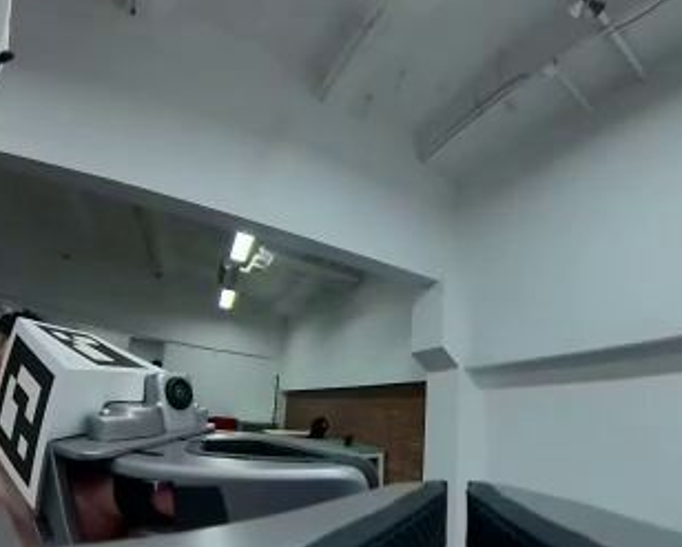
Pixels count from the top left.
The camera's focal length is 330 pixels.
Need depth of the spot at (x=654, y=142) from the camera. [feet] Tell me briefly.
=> Somewhere near 4.1 feet.
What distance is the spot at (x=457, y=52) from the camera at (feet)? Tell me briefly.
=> Approximately 6.6 feet.
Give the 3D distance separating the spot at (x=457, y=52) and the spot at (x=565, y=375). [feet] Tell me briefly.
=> Roughly 7.4 feet.
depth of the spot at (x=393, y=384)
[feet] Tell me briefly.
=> Looks like 10.4 feet.
